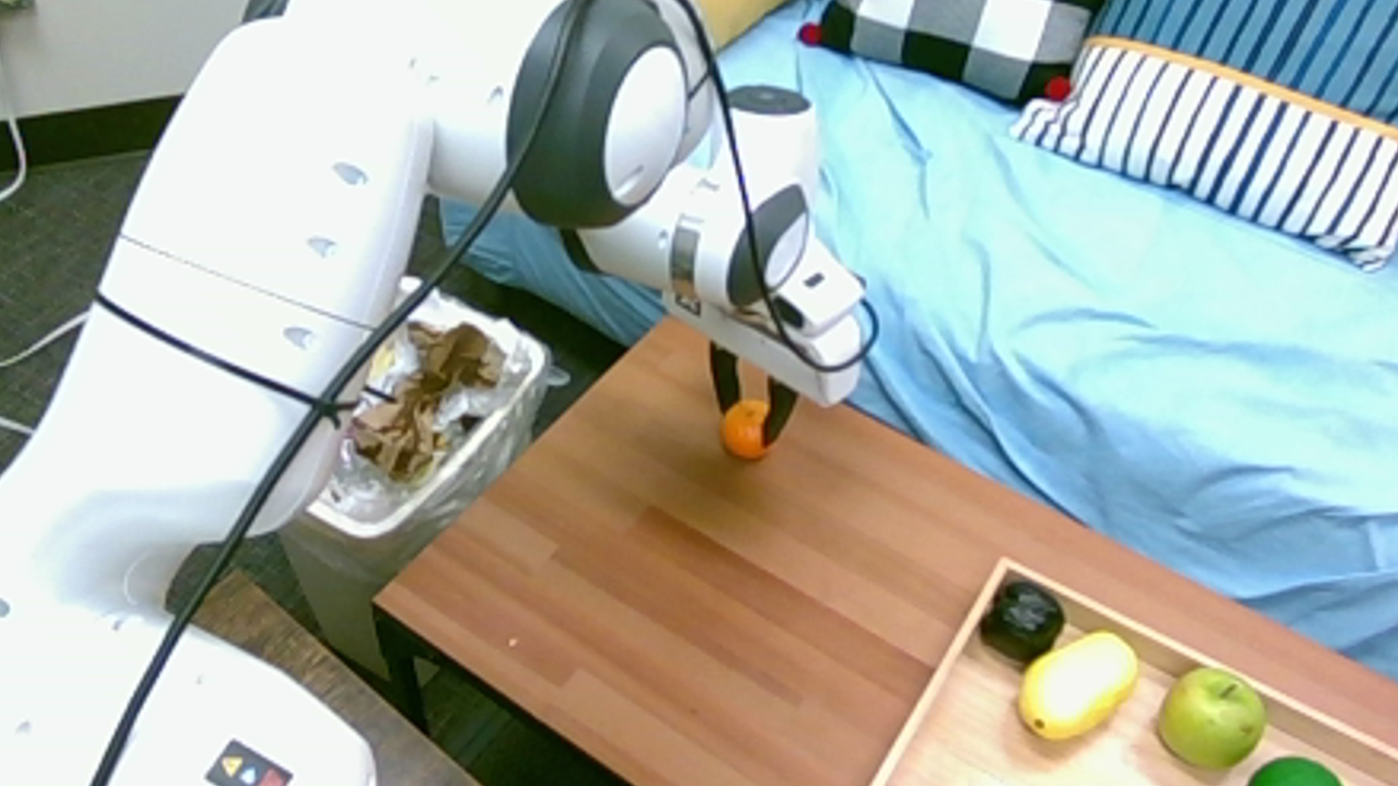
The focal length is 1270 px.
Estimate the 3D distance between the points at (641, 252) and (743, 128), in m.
0.12
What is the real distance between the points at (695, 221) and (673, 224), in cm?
1.7
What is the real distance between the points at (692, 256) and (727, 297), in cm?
4.2
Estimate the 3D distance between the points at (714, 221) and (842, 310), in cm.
16.7
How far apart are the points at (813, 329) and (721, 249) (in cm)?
14.0
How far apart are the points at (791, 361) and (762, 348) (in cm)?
3.3
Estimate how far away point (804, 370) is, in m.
1.06
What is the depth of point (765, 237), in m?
0.91
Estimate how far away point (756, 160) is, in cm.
92.7
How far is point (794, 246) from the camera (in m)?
0.94
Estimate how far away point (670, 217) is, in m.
0.92
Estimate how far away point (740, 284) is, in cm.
91.7
